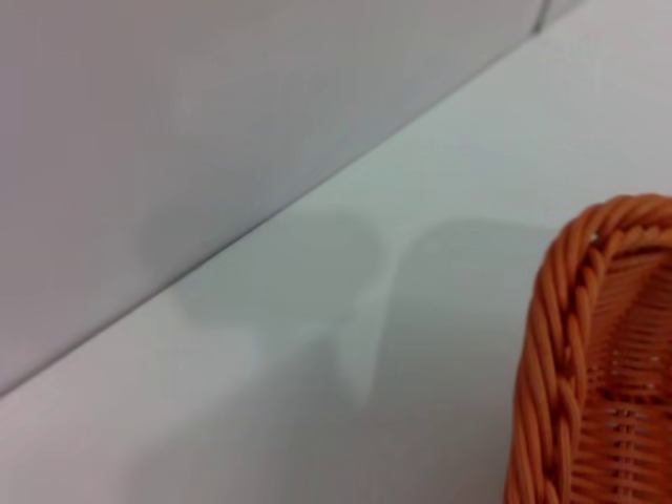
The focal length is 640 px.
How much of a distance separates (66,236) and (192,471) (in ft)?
0.370

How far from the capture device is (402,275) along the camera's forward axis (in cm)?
29.7

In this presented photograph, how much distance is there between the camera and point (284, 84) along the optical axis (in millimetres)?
236

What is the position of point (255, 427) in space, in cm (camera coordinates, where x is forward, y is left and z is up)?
(27.6, 3.2, -7.5)

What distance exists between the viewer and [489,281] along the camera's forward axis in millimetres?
293

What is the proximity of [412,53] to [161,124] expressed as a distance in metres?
0.121

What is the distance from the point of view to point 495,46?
0.324 meters

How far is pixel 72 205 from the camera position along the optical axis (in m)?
0.217

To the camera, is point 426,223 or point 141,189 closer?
point 141,189

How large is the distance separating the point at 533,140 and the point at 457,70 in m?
0.051

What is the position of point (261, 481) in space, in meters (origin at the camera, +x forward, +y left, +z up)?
(0.267, 0.028, -0.094)

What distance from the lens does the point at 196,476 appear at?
0.888ft

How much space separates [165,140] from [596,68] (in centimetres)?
23.0

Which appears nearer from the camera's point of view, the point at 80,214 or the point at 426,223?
the point at 80,214

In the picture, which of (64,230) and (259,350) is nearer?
(64,230)

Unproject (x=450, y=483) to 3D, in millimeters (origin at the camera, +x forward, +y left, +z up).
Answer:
(262, -50, -93)

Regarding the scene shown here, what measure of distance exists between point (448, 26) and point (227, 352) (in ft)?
0.569

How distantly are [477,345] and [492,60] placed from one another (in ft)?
0.498

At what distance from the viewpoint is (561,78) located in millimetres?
330

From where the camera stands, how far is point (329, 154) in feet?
0.989

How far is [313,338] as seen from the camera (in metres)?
0.288
